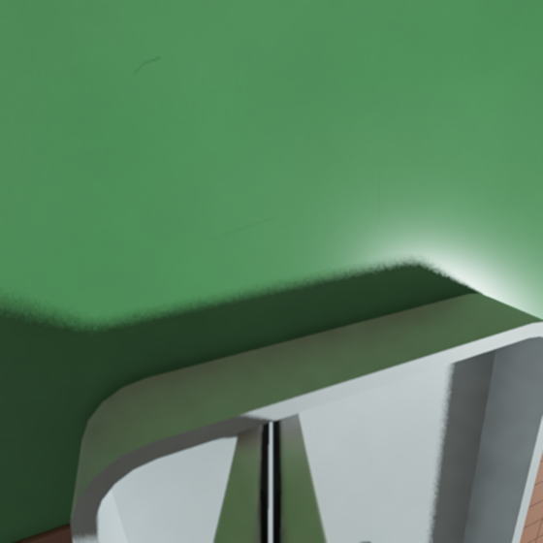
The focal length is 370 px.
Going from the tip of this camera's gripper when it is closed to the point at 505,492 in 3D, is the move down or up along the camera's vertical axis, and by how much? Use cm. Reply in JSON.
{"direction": "down", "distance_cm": 4.9}

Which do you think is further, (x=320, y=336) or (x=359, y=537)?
(x=359, y=537)

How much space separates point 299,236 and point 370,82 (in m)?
0.047

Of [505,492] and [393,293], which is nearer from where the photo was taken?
[393,293]

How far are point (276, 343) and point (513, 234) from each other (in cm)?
10.0

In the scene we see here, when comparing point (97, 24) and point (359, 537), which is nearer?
point (97, 24)

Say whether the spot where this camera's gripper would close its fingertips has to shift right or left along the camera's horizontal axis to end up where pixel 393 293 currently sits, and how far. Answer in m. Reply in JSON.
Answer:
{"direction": "right", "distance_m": 0.043}

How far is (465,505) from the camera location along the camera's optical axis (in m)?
0.184

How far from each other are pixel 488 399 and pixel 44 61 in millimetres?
191

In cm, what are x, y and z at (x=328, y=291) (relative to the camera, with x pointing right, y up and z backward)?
(1.8, -0.6, -12.0)

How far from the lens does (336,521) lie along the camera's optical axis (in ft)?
0.499

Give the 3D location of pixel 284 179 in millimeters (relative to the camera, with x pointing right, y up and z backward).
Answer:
(4, 25, -103)

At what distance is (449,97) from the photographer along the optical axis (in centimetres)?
11.3

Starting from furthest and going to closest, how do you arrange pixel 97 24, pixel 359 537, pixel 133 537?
pixel 359 537 → pixel 133 537 → pixel 97 24

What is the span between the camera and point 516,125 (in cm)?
12.6

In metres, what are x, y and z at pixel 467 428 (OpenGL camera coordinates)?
(0.086, -0.069, -0.163)

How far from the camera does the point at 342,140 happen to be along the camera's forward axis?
0.106 m

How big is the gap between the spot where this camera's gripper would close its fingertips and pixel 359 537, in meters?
0.090

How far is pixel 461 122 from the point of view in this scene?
0.118 metres

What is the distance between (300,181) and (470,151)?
0.062m

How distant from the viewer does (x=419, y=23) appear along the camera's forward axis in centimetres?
10.3

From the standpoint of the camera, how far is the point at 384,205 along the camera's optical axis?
11.8 centimetres

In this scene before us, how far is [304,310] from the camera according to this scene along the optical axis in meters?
0.120

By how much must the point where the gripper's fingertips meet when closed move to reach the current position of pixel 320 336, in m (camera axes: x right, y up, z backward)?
(0.016, 0.025, -0.002)

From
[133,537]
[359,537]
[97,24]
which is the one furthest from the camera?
[359,537]
